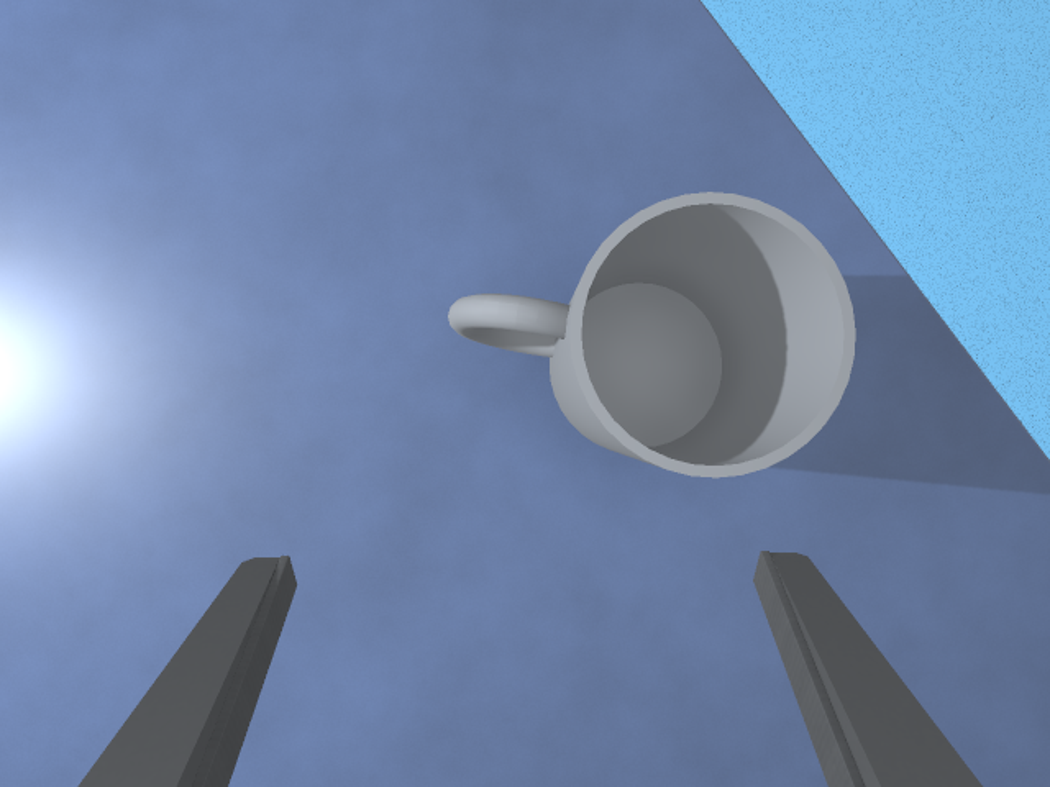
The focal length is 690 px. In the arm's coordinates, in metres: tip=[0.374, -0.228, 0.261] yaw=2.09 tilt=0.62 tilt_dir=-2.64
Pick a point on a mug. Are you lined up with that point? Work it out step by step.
Mug: pixel (691, 336)
Where the gripper would land if it went straight down: (519, 476)
Offset right in the image ≈ 0.071 m
Offset up in the image ≈ 0.056 m
Image right, in the arm's axes = (cos(yaw), sin(yaw)) = (cos(2.09), sin(2.09)) = (-0.496, 0.868)
Image up, in the arm's axes = (-sin(yaw), cos(yaw)) = (-0.868, -0.496)
Move = offset right · image right + offset up · image up = 0.071 · (-0.496, 0.868) + 0.056 · (-0.868, -0.496) = (-0.084, 0.034) m
Target = tip + move = (0.374, -0.228) + (-0.084, 0.034) = (0.290, -0.194) m
Distance to move = √((-0.084)² + 0.034²) = 0.091 m
Lined up (within 0.02 m)? 0.091 ≥ 0.02, so no
